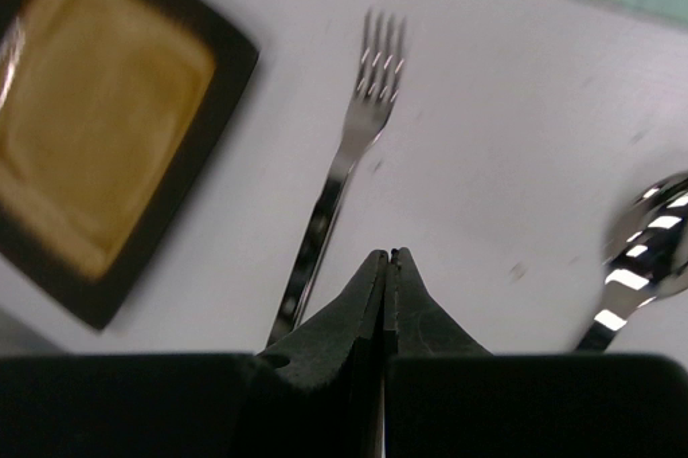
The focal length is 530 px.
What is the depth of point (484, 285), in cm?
25.8
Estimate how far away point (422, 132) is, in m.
0.271
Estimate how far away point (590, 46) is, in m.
0.249
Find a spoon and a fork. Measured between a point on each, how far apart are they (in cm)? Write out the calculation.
Spoon: at (663, 237), depth ≈ 21.4 cm
Fork: at (347, 169), depth ≈ 28.2 cm
Offset across the image ≈ 13.9 cm
Depth offset = 28.2 − 21.4 = 6.8 cm
Distance = √(offset across the image² + depth offset²) = √(13.9² + 6.8²) = 15.5 cm
